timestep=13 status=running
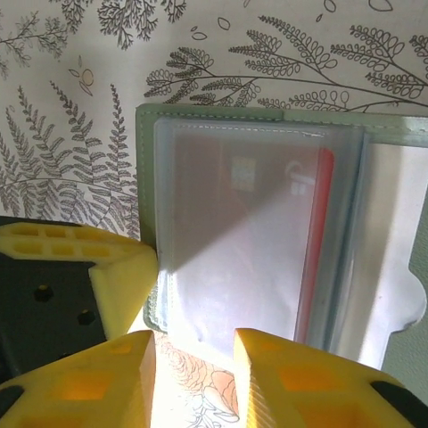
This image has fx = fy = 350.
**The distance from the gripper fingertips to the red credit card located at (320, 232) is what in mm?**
Something like 50 mm.

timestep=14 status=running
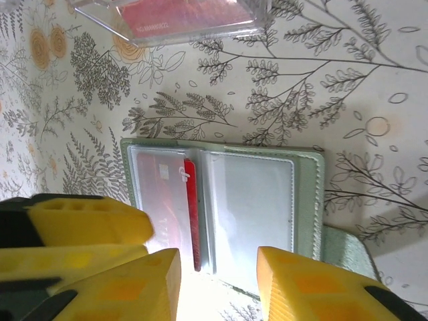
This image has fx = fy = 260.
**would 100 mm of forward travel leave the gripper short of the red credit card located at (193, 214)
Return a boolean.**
False

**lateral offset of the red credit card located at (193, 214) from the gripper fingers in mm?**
My estimate is 16 mm to the left.

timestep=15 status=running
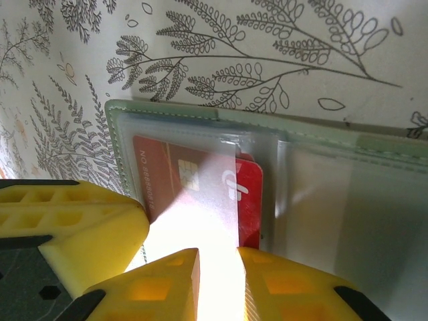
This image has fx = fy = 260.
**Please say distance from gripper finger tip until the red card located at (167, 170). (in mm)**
Approximately 38 mm.

